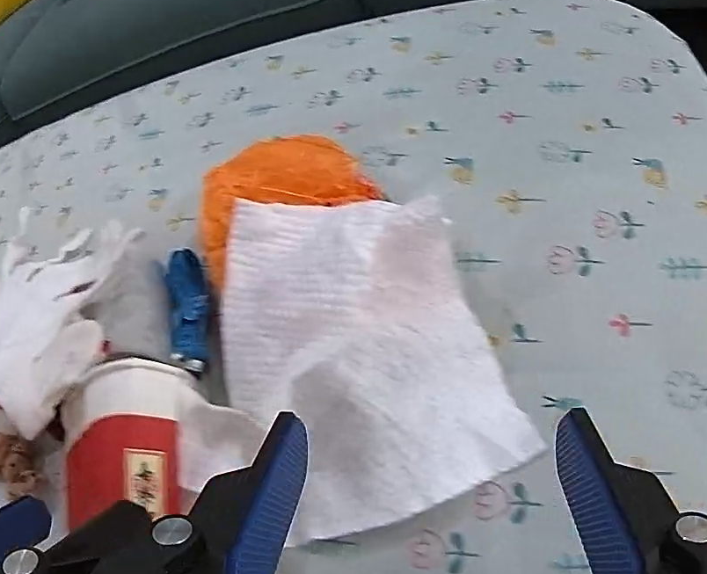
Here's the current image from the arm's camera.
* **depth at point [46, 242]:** 35.7 centimeters.
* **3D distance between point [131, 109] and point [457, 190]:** 30.2 centimeters.
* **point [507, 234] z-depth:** 24.2 centimeters.
